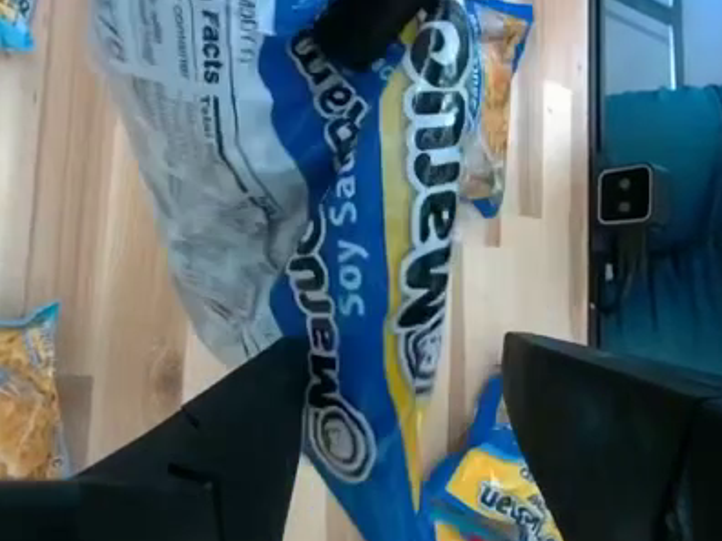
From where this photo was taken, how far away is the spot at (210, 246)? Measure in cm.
12.3

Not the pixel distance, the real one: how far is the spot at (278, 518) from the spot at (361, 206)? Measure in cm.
4.9

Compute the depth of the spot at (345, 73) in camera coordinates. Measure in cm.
10.4

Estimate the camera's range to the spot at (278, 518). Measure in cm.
8.3

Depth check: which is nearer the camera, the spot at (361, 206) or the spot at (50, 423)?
spot at (361, 206)

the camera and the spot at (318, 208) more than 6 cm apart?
Yes.

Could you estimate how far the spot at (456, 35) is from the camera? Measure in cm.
9.7

